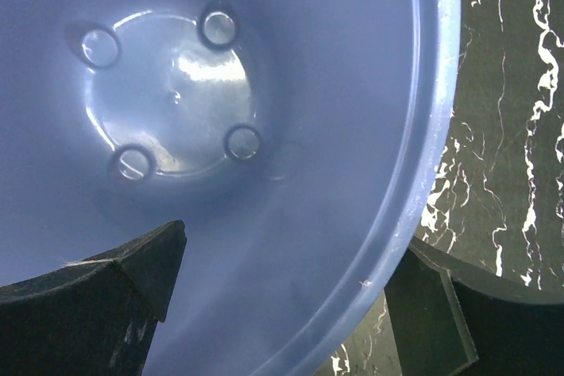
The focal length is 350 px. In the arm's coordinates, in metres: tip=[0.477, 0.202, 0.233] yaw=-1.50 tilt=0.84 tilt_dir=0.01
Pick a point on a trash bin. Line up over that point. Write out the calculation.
Trash bin: at (98, 70)
Going straight down, the gripper lands at: (272, 199)
Error right in the image ≈ -0.102 m
Error up in the image ≈ 0.085 m
Image right, in the arm's axes = (cos(yaw), sin(yaw)) = (cos(-1.50), sin(-1.50)) = (0.071, -0.997)
Image up, in the arm's axes = (-sin(yaw), cos(yaw)) = (0.997, 0.071)
Move = error right × image right + error up × image up = -0.102 × (0.071, -0.997) + 0.085 × (0.997, 0.071) = (0.078, 0.108) m
Target = tip + move = (0.477, 0.202) + (0.078, 0.108) = (0.555, 0.310) m
Distance to move = √(0.078² + 0.108²) = 0.133 m
Lined up to begin with (within 0.02 m)? 0.133 ≥ 0.02, so no
